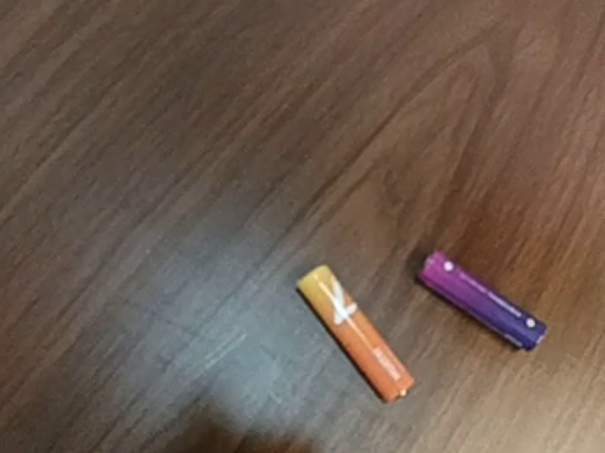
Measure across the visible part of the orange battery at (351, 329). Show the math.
Physical size ≈ 4.4 cm
Opposite edges: (308, 273), (403, 396)
Size in pixels = √((403 - 308)² + (396 - 273)²) = 155 px
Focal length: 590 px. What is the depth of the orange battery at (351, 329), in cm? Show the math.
Distance = focal length × physical size / size in pixels = 590 × 4.4 / 155 = 16.7 cm
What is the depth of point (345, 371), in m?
0.166
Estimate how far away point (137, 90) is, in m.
0.190
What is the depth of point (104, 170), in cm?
17.8
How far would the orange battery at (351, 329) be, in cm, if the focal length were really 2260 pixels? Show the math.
Distance = focal length × physical size / size in pixels = 2260 × 4.4 / 155 = 64.2 cm
